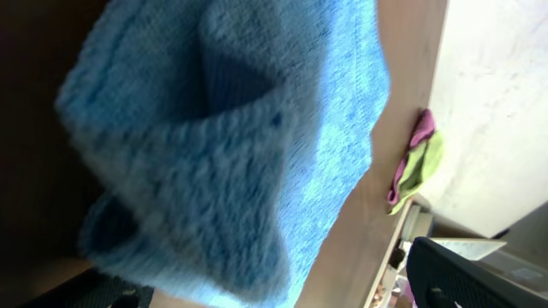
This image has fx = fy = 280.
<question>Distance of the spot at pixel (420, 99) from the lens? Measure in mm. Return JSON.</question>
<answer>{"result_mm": 519}</answer>
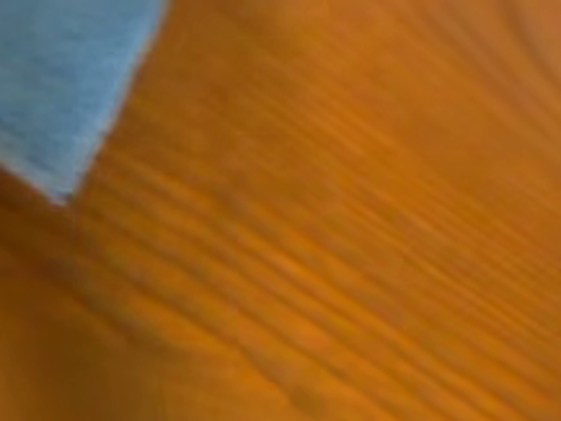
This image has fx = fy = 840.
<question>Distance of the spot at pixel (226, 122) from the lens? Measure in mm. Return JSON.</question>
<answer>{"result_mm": 356}</answer>
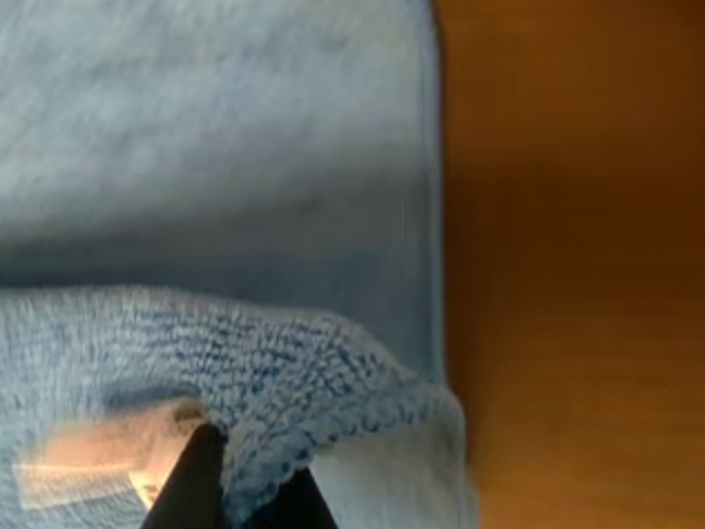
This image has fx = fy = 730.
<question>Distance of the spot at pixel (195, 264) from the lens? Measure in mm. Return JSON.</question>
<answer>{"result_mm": 191}</answer>
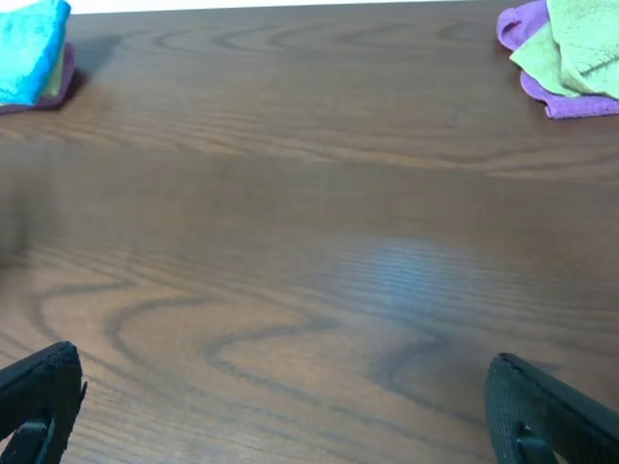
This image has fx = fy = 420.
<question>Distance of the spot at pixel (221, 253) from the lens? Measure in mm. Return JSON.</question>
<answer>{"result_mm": 395}</answer>
